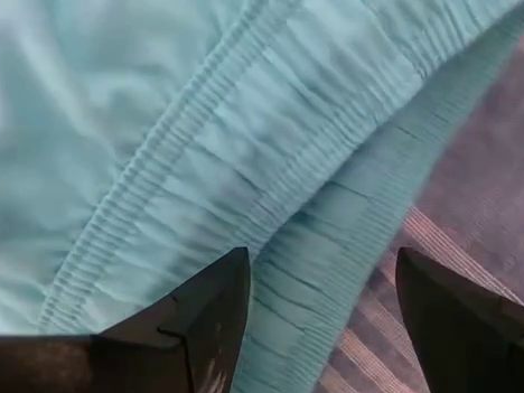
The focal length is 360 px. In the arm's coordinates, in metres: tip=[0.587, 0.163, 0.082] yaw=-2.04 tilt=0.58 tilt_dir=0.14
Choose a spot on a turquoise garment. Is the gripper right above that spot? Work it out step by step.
Turquoise garment: pixel (164, 132)
Where the gripper would land: (337, 262)
Offset right in the image ≈ -0.042 m
Offset up in the image ≈ 0.039 m
Image right, in the arm's axes = (cos(yaw), sin(yaw)) = (cos(-2.04), sin(-2.04)) = (-0.452, -0.892)
Image up, in the arm's axes = (-sin(yaw), cos(yaw)) = (0.892, -0.452)
Move = offset right * image right + offset up * image up = -0.042 * (-0.452, -0.892) + 0.039 * (0.892, -0.452) = (0.054, 0.020) m
New position = tip + move = (0.587, 0.163) + (0.054, 0.020) = (0.641, 0.183) m
Length of the move = sqrt(0.054^2 + 0.020^2) = 0.058 m
Lined up (within 0.02 m)? 0.058 >= 0.02, so no
